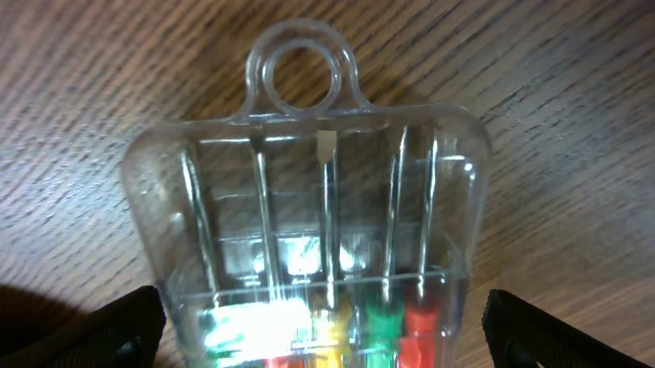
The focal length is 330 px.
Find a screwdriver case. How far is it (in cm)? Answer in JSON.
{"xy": [305, 205], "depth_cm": 8.7}
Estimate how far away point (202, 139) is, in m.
0.08
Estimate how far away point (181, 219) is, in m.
0.09
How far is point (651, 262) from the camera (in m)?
0.10
